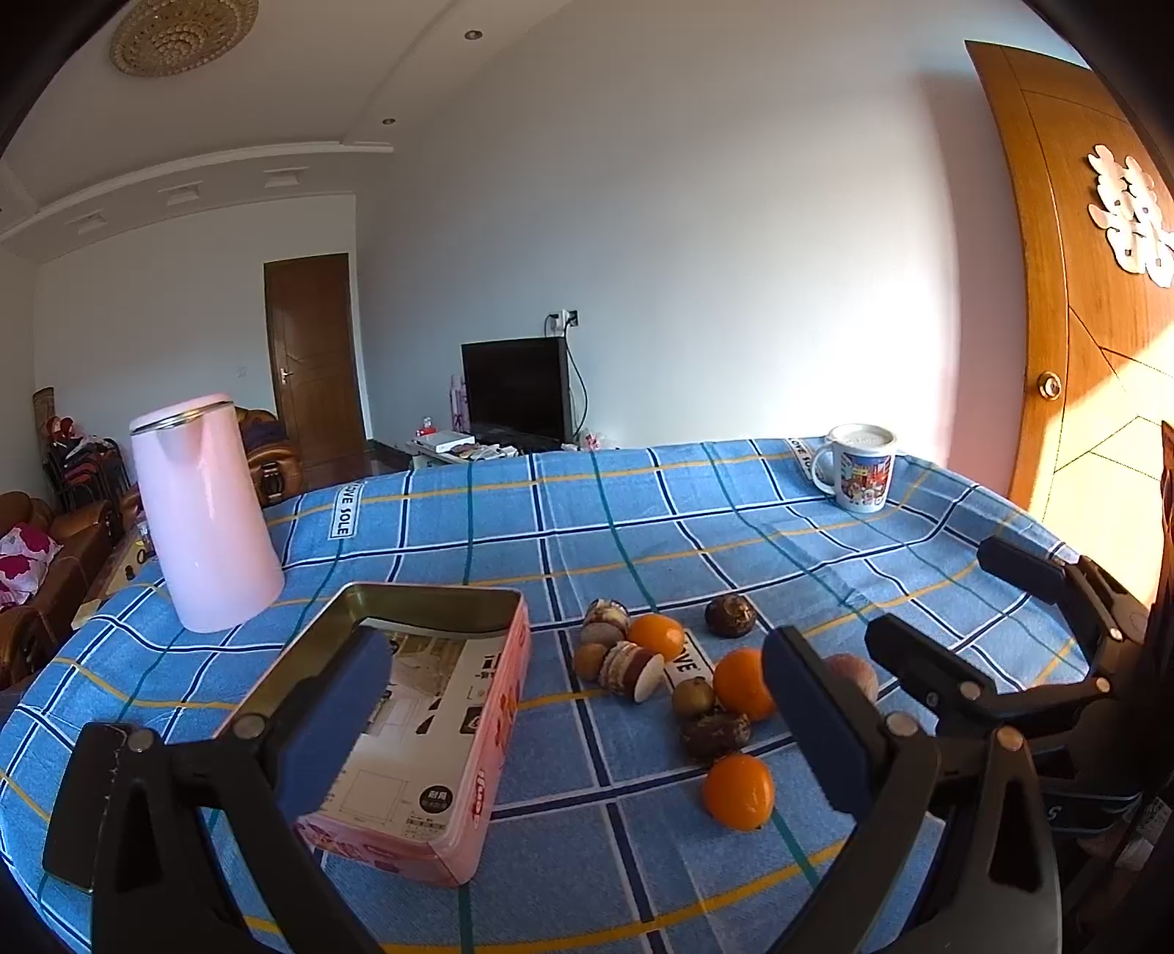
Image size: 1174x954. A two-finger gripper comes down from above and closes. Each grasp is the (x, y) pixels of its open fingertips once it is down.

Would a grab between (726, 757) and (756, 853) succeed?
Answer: No

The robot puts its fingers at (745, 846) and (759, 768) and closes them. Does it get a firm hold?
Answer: Yes

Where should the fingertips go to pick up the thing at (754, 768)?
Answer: [[692, 825], [778, 782]]

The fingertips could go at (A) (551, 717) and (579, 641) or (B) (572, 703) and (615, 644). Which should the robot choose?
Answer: B

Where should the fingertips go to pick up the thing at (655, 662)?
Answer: [[558, 663], [668, 695]]

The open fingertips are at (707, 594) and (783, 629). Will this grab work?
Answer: No

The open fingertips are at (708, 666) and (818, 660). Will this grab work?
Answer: No

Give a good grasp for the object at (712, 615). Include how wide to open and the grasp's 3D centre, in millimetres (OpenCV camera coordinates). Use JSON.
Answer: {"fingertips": [[693, 602], [767, 643]], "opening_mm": 75, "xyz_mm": [118, 91, 321]}

